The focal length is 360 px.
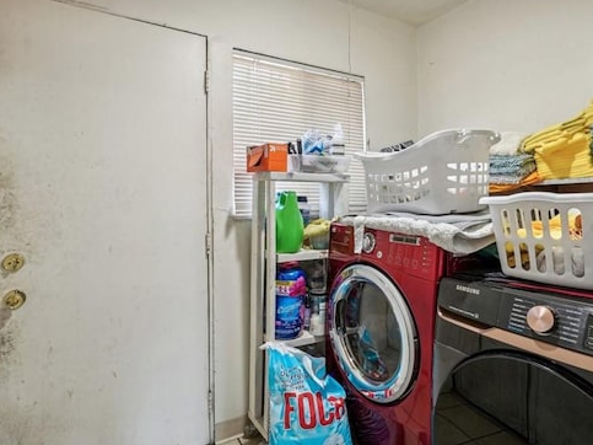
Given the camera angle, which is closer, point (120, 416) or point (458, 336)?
point (458, 336)

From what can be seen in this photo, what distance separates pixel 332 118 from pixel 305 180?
0.70 m

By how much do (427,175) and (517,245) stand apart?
0.45 m

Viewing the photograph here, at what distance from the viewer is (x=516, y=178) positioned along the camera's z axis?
1636 millimetres

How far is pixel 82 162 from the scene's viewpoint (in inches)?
63.1

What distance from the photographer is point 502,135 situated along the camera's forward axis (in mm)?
1763

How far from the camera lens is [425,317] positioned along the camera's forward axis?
1.22 metres

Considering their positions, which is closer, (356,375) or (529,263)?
(529,263)

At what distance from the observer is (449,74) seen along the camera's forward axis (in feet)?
7.59

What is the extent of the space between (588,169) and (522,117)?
24.8 inches

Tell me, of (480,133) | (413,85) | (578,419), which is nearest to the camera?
(578,419)

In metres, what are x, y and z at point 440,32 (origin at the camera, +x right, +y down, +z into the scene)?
(1.00, -1.32, 2.37)

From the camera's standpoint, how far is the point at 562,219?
0.88 meters

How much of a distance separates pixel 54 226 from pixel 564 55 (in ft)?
8.44

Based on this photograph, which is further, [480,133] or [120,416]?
[120,416]

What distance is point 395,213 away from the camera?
4.97ft

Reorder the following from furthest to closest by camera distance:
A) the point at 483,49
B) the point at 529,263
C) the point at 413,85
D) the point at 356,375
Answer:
the point at 413,85
the point at 483,49
the point at 356,375
the point at 529,263

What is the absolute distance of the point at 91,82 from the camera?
1.60 meters

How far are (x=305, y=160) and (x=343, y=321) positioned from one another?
0.81 m

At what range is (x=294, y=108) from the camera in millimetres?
2111

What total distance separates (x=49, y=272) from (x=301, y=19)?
6.12 ft

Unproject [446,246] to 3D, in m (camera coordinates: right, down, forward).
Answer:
(0.49, 0.08, 1.14)

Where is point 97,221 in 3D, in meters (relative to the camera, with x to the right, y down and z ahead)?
(-0.90, -0.01, 1.64)
